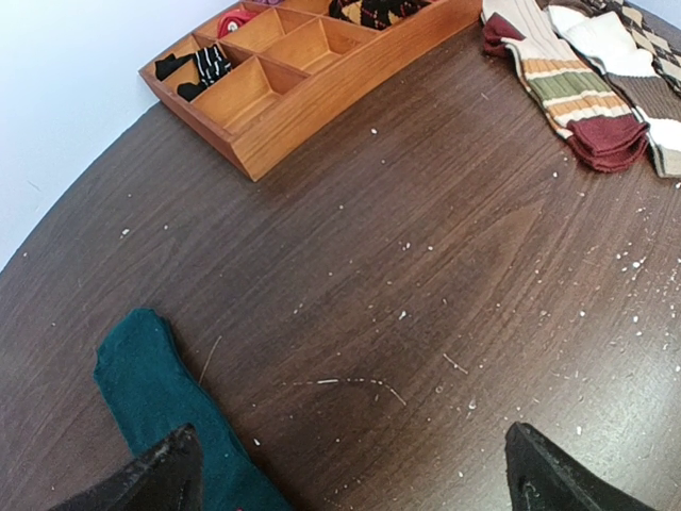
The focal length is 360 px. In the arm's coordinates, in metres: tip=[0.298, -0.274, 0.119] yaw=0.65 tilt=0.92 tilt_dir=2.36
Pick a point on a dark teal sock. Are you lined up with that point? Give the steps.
Dark teal sock: pixel (152, 394)
Going straight down, the gripper lands at: (391, 441)
Offset right in the picture ≈ -0.163 m
Offset up in the picture ≈ 0.021 m
Picture right, in the arm's axes = (cos(yaw), sin(yaw)) = (cos(0.65), sin(0.65)) = (0.796, 0.605)
Picture up, in the arm's axes = (-sin(yaw), cos(yaw)) = (-0.605, 0.796)
Move = offset right × picture right + offset up × picture up = -0.163 × (0.796, 0.605) + 0.021 × (-0.605, 0.796) = (-0.142, -0.082) m
Target = tip + move = (0.298, -0.274) + (-0.142, -0.082) = (0.156, -0.356) m
Distance to move = √((-0.142)² + (-0.082)²) = 0.164 m
Lined up (within 0.02 m)? 0.164 ≥ 0.02, so no
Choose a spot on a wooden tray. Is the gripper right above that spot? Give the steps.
Wooden tray: pixel (296, 45)
Going straight down, the gripper lands at: (391, 441)
Offset right in the picture ≈ -0.070 m
Offset up in the picture ≈ 0.351 m
Picture right, in the arm's axes = (cos(yaw), sin(yaw)) = (cos(0.65), sin(0.65)) = (0.796, 0.605)
Picture up, in the arm's axes = (-sin(yaw), cos(yaw)) = (-0.605, 0.796)
Move = offset right × picture right + offset up × picture up = -0.070 × (0.796, 0.605) + 0.351 × (-0.605, 0.796) = (-0.268, 0.237) m
Target = tip + move = (0.298, -0.274) + (-0.268, 0.237) = (0.030, -0.037) m
Distance to move = √((-0.268)² + 0.237²) = 0.358 m
Lined up (within 0.02 m)? 0.358 ≥ 0.02, so no
